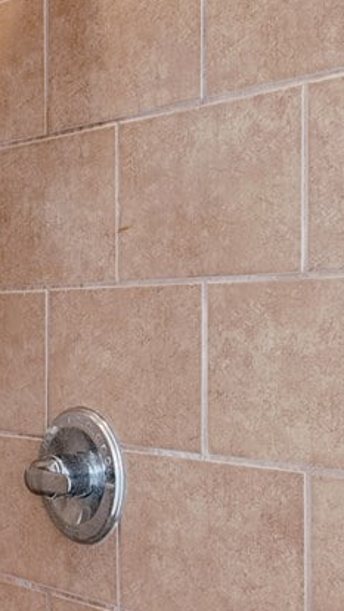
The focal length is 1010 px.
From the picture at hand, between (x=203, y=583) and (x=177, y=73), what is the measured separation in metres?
0.51

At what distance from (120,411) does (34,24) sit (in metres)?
0.47

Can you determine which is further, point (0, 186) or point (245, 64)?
point (0, 186)

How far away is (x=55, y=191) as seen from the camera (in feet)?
3.81

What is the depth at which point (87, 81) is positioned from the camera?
1.12m

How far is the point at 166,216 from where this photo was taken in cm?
103

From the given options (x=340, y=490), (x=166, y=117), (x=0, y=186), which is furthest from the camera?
(x=0, y=186)

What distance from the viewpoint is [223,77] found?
38.6 inches

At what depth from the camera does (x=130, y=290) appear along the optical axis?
1.07 metres

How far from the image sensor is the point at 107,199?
1.10 metres

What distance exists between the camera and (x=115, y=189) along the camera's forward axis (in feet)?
3.57

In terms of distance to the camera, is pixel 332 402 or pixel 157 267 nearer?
pixel 332 402

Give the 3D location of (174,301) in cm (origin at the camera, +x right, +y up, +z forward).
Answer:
(0, 0, 102)

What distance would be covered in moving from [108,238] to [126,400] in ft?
0.58

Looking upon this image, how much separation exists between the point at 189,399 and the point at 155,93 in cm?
32

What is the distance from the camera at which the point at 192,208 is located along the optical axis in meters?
1.01

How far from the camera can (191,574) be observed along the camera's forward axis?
1.00 metres

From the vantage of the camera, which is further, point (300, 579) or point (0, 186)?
point (0, 186)

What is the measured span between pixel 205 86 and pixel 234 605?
1.66ft

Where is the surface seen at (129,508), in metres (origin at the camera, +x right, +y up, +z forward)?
(-0.05, -0.22, 1.06)

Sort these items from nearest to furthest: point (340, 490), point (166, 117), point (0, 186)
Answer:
point (340, 490) → point (166, 117) → point (0, 186)

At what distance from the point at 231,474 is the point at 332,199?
278 mm

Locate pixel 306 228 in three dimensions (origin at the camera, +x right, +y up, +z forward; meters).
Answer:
(0.12, 0.07, 0.90)
